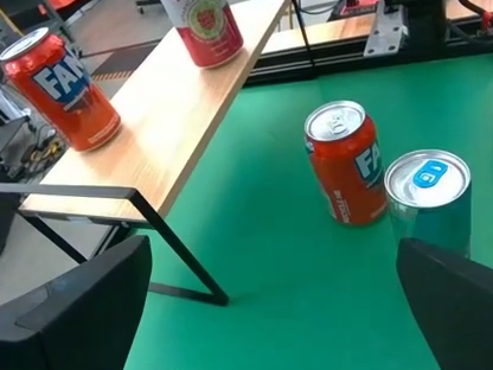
How long is the red canned beverage at column 340, row 133 please?
Answer:
about 0.127 m
How wide is the red canned beverage at column 340, row 133, for grasping purposes?
Answer:
about 0.060 m
Next: the blue-topped can at column 428, row 177 or the red canned beverage at column 340, row 133, which is closer to the camera?
Answer:
the blue-topped can
Find the distance between the blue-topped can at column 428, row 177 and the red canned beverage at column 340, row 133.
Answer:
about 0.098 m
